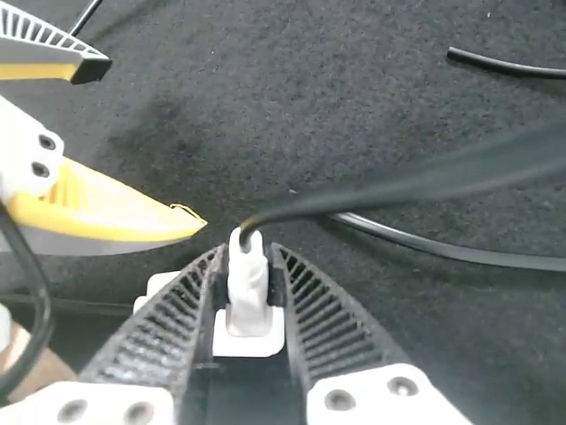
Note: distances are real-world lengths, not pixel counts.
A straight line from the spot at pixel (198, 361) to the spot at pixel (263, 308) would be 4 centimetres long.
The distance between the camera and the white connector at pixel (248, 301) comes out to 12 centimetres.
Comparing the spot at pixel (462, 273) with the spot at pixel (198, 361), the object at greater depth is the spot at pixel (462, 273).
The camera depth at the spot at pixel (469, 90) is 16 centimetres.
The range from the camera to the spot at pixel (260, 394) is 15 centimetres.
